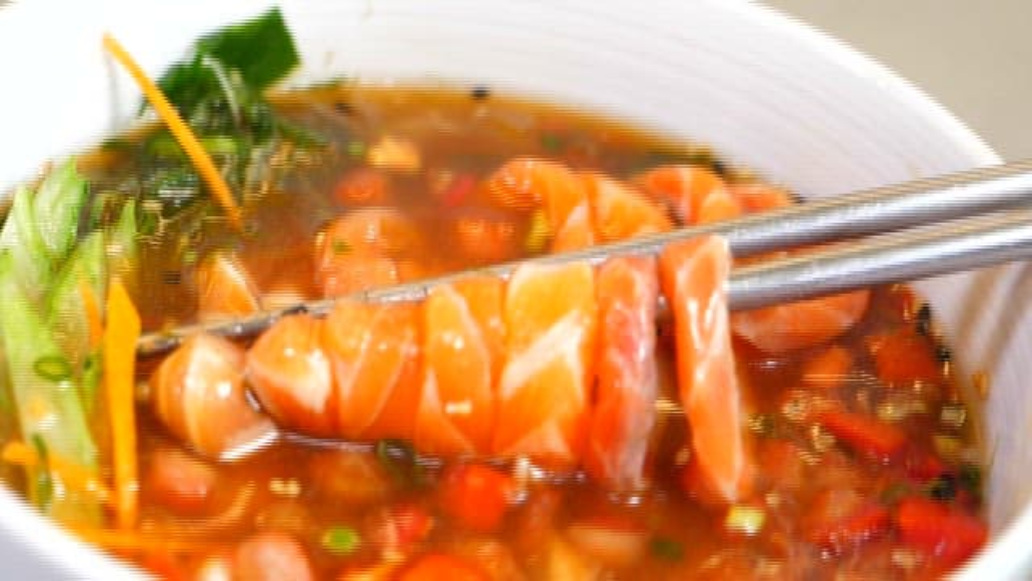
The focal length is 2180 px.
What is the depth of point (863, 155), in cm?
43.3
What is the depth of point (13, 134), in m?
0.41
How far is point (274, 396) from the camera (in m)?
0.37
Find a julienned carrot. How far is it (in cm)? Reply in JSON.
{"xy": [123, 396], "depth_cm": 36.0}
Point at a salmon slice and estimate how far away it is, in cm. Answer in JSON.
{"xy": [708, 362], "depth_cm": 36.4}
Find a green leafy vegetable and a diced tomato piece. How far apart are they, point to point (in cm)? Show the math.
Green leafy vegetable: at (231, 58), depth ≈ 44.4 cm
Diced tomato piece: at (865, 433), depth ≈ 39.0 cm
Offset in the image plane ≈ 14.1 cm
Depth offset = 44.4 − 39.0 = 5.4 cm
Distance = √(offset in the image plane² + depth offset²) = √(14.1² + 5.4²) = 15.1 cm
